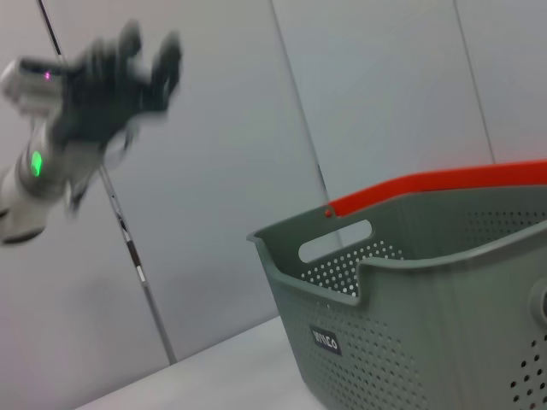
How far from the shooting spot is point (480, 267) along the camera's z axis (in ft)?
1.026

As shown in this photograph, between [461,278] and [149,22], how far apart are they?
0.691 meters

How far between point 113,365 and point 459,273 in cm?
64.9

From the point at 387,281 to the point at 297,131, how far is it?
0.611 metres

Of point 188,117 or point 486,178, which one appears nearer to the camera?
point 486,178

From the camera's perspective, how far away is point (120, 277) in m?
0.813

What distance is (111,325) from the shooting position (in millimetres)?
808

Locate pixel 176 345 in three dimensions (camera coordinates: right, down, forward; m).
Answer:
(-0.165, 0.225, 0.842)

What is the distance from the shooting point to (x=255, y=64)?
89.5 cm

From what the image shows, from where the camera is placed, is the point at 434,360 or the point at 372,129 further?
the point at 372,129

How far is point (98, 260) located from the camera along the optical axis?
0.802 metres

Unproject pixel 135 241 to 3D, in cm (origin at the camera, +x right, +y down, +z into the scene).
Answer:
(-22.7, 5.5, 82.2)

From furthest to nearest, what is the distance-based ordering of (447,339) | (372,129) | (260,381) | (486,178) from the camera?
1. (372,129)
2. (260,381)
3. (486,178)
4. (447,339)

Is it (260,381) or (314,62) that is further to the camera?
(314,62)

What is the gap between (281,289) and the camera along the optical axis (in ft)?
1.751

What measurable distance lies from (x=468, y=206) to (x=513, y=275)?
1.001 feet

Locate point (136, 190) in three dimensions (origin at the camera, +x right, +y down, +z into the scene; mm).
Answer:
(-226, -25, 823)

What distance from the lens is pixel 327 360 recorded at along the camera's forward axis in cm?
48.9

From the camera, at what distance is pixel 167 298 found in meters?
0.839

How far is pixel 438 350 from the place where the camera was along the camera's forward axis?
33.3 cm

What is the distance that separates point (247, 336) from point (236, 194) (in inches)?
9.35

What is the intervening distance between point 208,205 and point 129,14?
32.4 cm

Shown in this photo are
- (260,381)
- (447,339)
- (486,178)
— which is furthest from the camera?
(260,381)
